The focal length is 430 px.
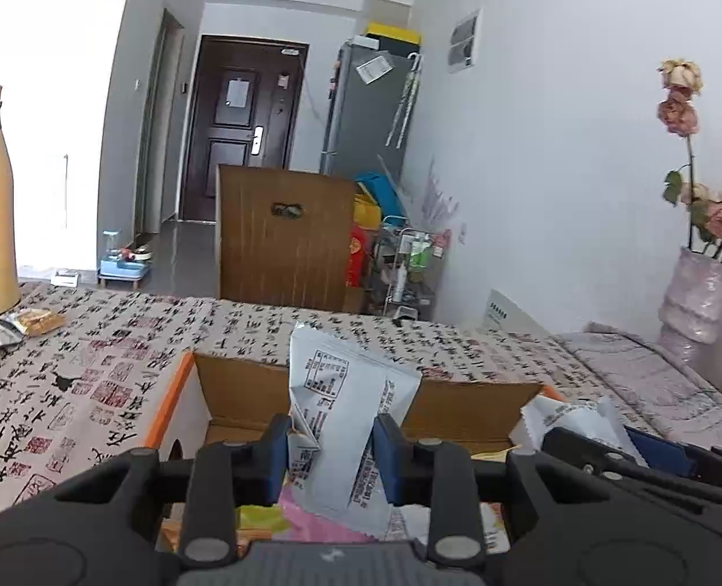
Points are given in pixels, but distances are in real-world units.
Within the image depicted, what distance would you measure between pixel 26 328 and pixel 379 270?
1.94 metres

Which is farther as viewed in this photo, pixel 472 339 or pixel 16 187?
pixel 16 187

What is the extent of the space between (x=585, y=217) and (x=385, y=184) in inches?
64.17

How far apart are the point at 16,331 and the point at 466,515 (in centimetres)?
53.4

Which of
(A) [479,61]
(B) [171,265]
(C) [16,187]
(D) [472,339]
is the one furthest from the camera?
(B) [171,265]

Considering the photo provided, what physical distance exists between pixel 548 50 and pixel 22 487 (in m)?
1.75

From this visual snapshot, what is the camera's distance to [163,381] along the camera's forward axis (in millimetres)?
384

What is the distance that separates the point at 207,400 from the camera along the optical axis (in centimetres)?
33.2

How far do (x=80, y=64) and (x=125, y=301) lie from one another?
92.52 inches

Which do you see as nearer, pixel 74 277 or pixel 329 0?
pixel 74 277

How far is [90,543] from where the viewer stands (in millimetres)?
49

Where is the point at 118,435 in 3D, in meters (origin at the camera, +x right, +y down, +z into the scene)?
(-0.197, 0.114, 0.296)

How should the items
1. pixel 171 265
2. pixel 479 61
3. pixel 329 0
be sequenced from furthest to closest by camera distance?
1. pixel 329 0
2. pixel 171 265
3. pixel 479 61

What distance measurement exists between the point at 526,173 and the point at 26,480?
159.2 cm

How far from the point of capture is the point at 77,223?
2.22m

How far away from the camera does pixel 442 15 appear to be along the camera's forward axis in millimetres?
2343

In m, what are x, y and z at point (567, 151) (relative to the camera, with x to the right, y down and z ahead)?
(0.659, -0.457, 1.210)

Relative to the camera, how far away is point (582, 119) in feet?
3.70

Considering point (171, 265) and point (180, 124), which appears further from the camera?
point (180, 124)

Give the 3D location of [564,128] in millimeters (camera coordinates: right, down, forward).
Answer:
(667, -540, 1220)

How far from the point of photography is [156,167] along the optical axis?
3.40 m

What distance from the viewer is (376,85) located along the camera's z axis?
9.004 feet

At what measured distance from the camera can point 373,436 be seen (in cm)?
13.6
